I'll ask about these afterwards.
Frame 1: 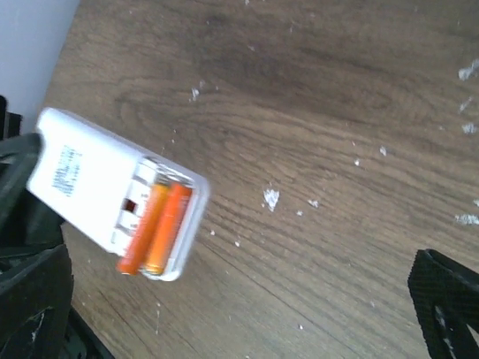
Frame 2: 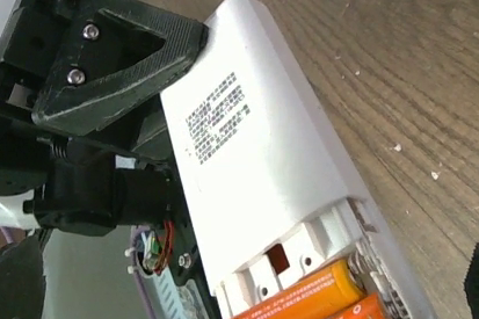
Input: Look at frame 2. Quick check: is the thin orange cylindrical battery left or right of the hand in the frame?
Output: right
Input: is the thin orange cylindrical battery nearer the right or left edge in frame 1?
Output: left
